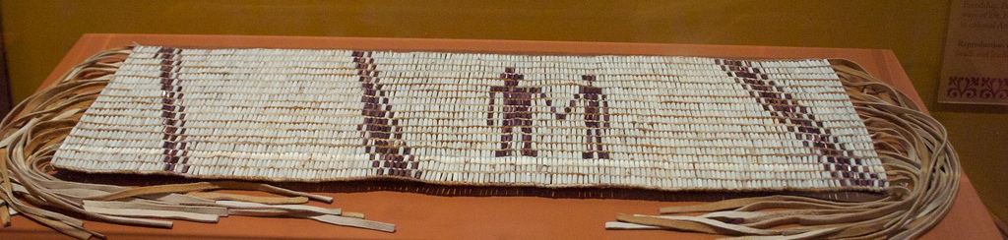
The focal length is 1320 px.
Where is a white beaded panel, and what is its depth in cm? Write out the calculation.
Location: (476, 119)
Edge pixels: (90, 113), (864, 131)
Span in the image = sqrt((864 - 90)^2 + (131 - 113)^2) = 774 px
Real span ≈ 65.0 cm
Distance from the camera = focal length * real span / span in the image = 1320 * 65.0 / 774 = 110.9 cm
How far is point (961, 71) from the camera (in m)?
1.268
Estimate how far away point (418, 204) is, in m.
1.038
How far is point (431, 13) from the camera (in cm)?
135.0
